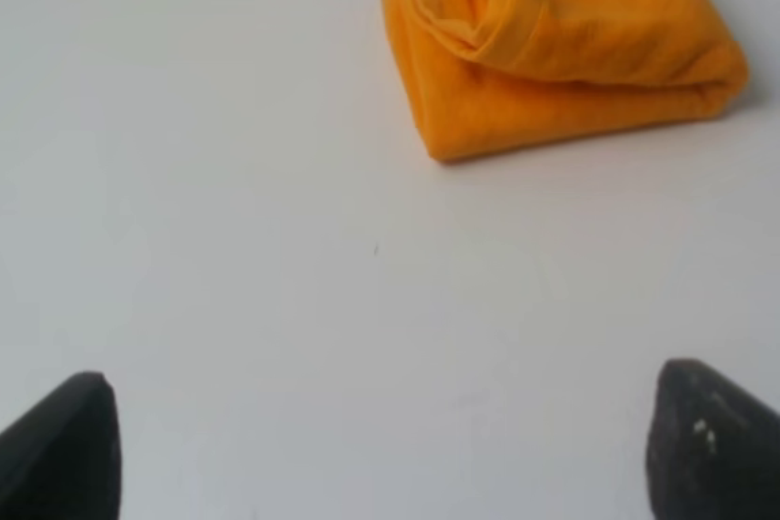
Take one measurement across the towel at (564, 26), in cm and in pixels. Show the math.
Real size ≈ 18.5 cm
Opposite edges: (394, 54), (710, 3)
Size in the image = sqrt((710 - 394)^2 + (54 - 3)^2) = 320 px
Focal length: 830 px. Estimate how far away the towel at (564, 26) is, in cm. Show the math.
Depth = focal length * real size / size in the image = 830 * 18.5 / 320 = 48.0 cm
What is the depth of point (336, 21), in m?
0.569
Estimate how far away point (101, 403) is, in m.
0.103
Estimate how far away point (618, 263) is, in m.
0.430
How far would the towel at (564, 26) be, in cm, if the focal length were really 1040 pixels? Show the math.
Depth = focal length * real size / size in the image = 1040 * 18.5 / 320 = 60.1 cm
